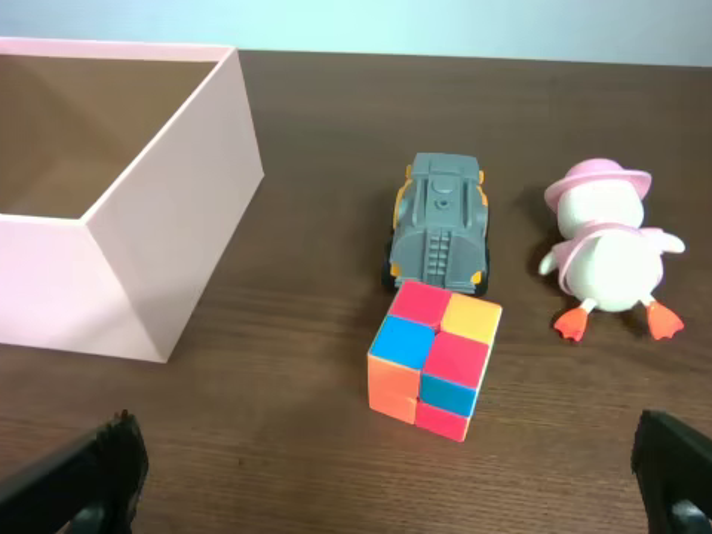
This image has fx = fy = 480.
To protect a centred gripper from the pink hat, on which side should a bumper pad go, left or right? Answer in JSON.
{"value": "right"}
From the camera's view, is the claim 'the multicoloured cube located at column 429, row 355 is not right of the white duck toy' mistaken? Answer in JSON.
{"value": "no"}
After a horizontal flip of the picture, which one should I tell a viewer is the leftmost, the multicoloured cube located at column 429, row 355 or the pink hat? Answer in JSON.
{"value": "the pink hat"}
To keep a napkin apart from the white duck toy, which side of the photo, right or left, should it be placed on? Answer in JSON.
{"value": "left"}
